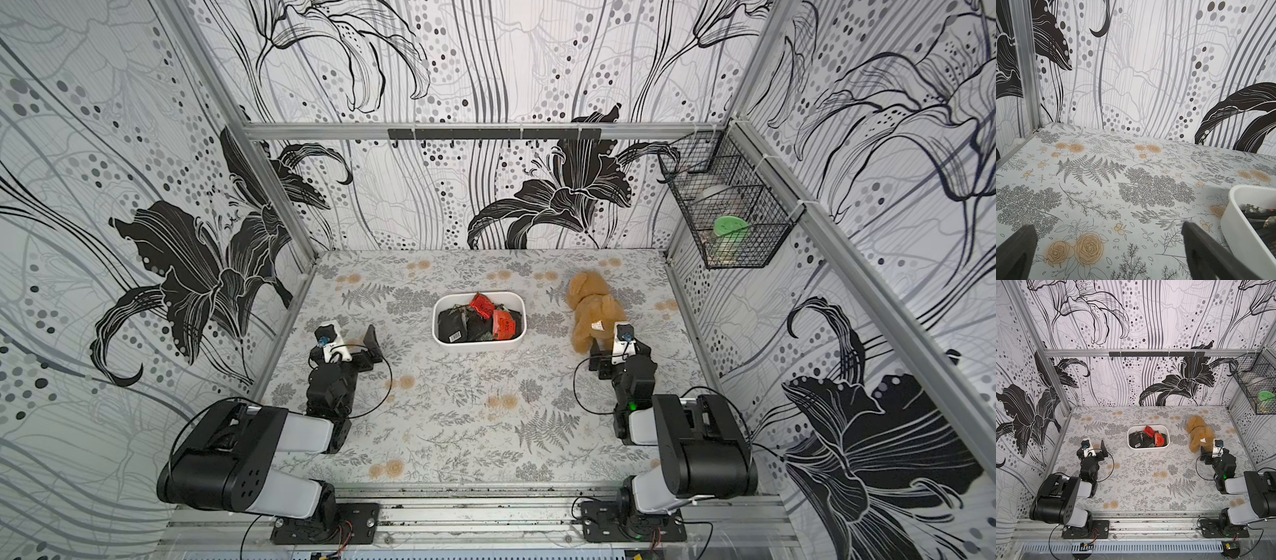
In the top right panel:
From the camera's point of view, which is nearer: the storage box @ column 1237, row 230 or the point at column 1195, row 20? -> storage box @ column 1237, row 230
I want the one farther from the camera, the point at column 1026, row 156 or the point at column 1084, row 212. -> point at column 1026, row 156
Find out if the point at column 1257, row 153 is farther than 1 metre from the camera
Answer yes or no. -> No.
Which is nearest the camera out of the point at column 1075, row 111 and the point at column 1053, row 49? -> point at column 1053, row 49
